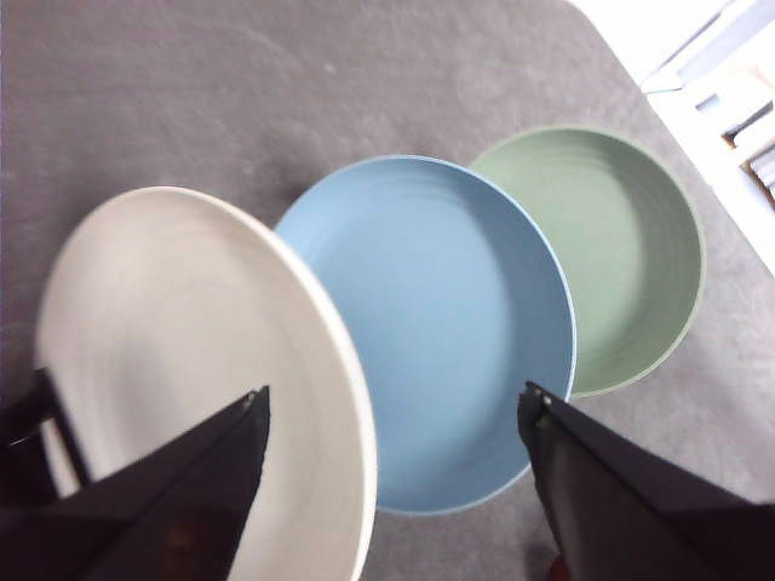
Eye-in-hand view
> If the robot kept only the left half of the image, would the part of the yellow plate at (182, 363) still be visible? Format: JSON
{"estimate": "yes"}
> Is a rightward sweep from the image centre the one that risks meeting the pale green plate at (606, 243)? Format: JSON
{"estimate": "yes"}
> Swinging the camera left or right would put the pale green plate at (606, 243) closer to the centre of view. Which is it? Format: JSON
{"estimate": "right"}
> Suppose a camera move to centre the yellow plate at (182, 363) is too small. Which side of centre will the yellow plate at (182, 363) still be on, left or right? Format: JSON
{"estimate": "left"}
